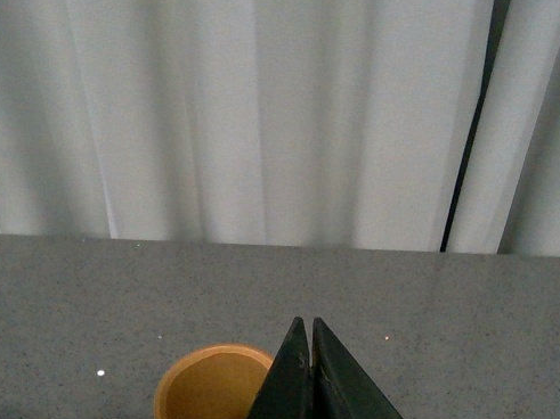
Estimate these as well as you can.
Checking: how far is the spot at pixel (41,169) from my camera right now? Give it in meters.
0.610 meters
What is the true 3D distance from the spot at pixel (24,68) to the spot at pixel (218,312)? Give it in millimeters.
377 millimeters
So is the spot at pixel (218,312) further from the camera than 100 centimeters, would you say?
no
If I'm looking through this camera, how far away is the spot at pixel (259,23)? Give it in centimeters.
47.2 centimeters
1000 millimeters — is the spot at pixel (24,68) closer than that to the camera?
yes
